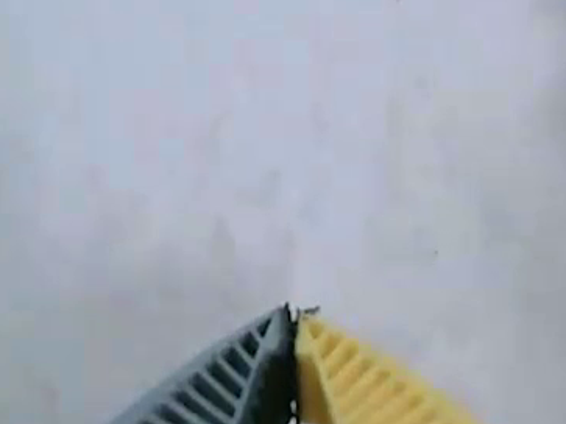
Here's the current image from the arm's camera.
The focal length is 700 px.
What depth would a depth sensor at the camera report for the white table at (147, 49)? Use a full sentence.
The distance between the camera and the white table at (147, 49) comes out to 194 millimetres.
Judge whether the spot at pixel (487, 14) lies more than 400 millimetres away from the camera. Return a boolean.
false
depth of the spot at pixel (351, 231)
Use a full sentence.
The spot at pixel (351, 231) lies at roughly 174 millimetres from the camera.
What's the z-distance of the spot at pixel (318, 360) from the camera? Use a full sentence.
The spot at pixel (318, 360) appears at a camera distance of 116 millimetres.
